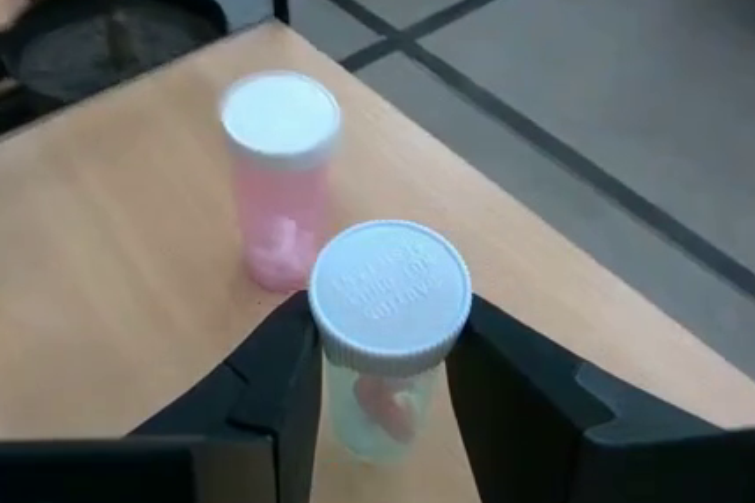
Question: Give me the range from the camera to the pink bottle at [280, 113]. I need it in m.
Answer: Close to 0.128 meters.

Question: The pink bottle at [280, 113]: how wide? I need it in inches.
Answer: Just about 0.9 inches.

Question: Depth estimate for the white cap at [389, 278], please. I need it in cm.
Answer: It's 8.9 centimeters away.

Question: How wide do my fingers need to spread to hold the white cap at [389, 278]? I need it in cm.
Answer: My estimate is 2.5 centimeters.

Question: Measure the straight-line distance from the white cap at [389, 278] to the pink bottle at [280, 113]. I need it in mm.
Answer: Estimated: 55 millimeters.

